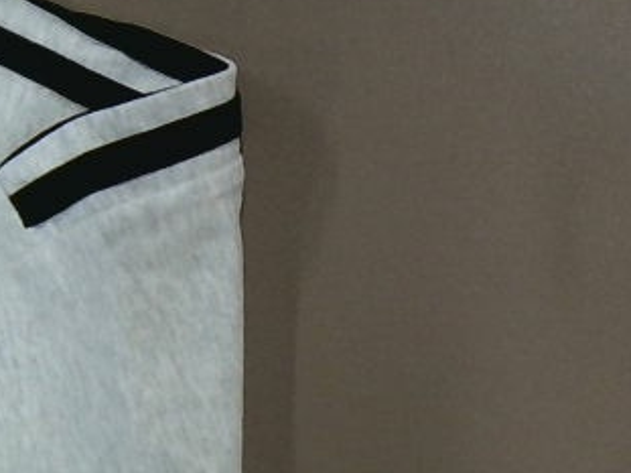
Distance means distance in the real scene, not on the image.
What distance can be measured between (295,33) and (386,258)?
0.255ft

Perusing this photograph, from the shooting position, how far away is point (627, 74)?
0.936 ft

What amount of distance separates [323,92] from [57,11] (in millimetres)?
88

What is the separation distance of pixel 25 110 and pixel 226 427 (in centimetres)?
12.1

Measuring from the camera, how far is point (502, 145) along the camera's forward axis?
290 millimetres

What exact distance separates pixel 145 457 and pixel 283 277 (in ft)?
0.22

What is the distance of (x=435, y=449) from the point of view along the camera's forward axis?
0.932 feet

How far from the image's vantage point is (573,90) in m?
0.29

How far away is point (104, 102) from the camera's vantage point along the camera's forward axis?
12.19 inches

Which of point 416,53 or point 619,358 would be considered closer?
point 619,358

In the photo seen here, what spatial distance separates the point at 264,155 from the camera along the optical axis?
0.997ft

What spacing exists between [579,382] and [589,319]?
20mm

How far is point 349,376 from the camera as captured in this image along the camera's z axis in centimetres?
29.1

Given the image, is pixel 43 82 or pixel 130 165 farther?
pixel 43 82

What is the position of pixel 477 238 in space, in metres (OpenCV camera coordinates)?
(0.050, 0.000, 0.289)

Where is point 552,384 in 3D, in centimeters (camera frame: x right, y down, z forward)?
(7.2, 4.5, 28.0)

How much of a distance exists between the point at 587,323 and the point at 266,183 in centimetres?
11.0

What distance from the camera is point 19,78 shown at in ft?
1.04

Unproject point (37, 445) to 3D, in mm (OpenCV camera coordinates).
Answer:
(-85, 65, 300)

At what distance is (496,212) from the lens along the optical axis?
289 millimetres
